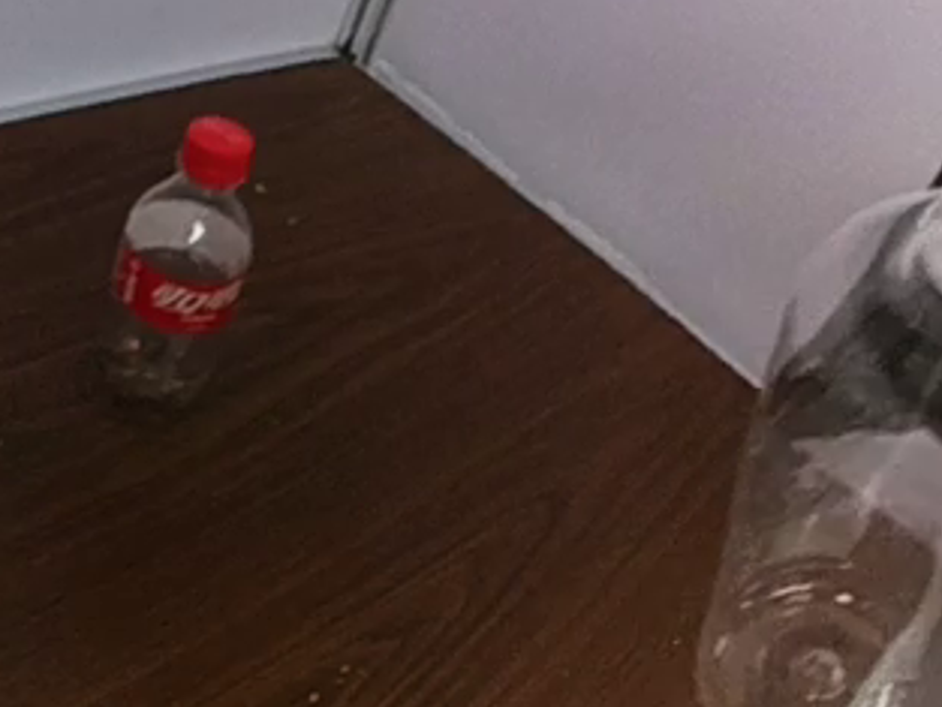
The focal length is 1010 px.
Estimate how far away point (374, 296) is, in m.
0.653
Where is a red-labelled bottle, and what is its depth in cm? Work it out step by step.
Position in the image: (179, 272)
Edges: (118, 237), (246, 280)
Size in pixels = √((246 - 118)² + (280 - 237)²) = 135 px
Physical size ≈ 6.4 cm
Distance = focal length × physical size / size in pixels = 1010 × 6.4 / 135 = 47.9 cm
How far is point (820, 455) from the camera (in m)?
0.141
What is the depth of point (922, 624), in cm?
14.6
